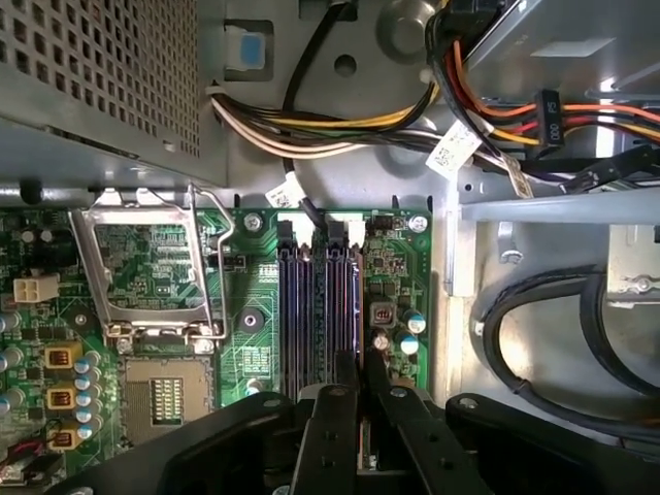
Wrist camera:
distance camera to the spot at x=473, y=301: 0.197 metres.
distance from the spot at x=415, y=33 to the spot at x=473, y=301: 0.127 metres.
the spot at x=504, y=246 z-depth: 0.175 metres.
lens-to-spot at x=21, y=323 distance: 0.177 metres.
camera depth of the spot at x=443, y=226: 0.187 metres.
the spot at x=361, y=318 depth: 0.163 metres.
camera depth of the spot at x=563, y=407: 0.192 metres.
